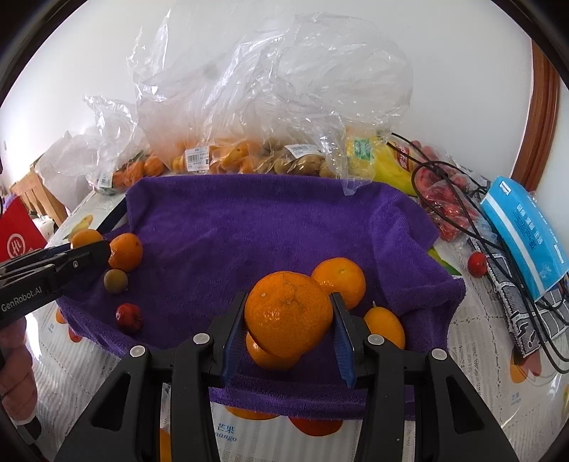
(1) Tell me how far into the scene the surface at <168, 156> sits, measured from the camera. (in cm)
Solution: 30.6 cm.
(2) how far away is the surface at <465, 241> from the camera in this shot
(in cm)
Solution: 19.4 cm.
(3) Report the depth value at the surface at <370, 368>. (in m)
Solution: 0.063 m.
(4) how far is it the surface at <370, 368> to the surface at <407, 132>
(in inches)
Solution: 15.5 in.
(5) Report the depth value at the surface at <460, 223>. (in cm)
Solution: 19.1 cm.
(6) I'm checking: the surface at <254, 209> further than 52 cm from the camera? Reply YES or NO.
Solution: NO.
